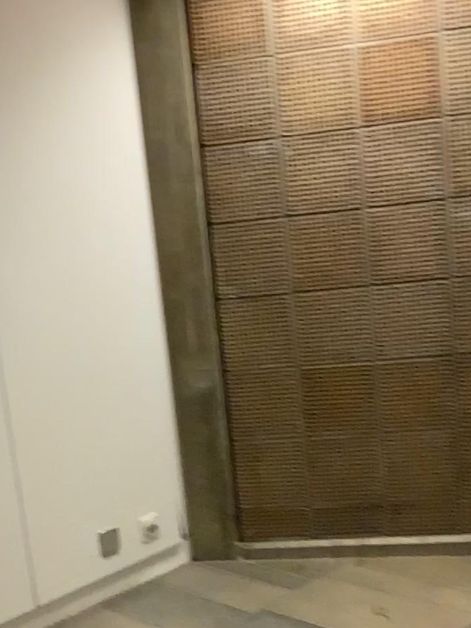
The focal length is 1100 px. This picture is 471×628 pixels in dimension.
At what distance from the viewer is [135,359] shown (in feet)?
12.0

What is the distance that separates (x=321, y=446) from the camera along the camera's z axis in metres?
3.80

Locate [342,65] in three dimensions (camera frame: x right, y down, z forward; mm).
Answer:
(331, -779, 3588)

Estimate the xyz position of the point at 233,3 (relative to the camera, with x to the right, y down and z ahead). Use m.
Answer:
(-0.01, -0.98, 3.60)

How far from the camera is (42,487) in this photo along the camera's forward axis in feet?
11.2

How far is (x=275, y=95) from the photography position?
143 inches

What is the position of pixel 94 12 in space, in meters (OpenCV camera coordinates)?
(-0.45, -0.94, 3.54)

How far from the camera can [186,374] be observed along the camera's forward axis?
3795mm

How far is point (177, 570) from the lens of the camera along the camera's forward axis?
3815 mm

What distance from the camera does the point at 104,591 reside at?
11.8 feet

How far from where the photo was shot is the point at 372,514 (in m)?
3.81

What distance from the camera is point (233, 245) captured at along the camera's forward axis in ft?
12.2
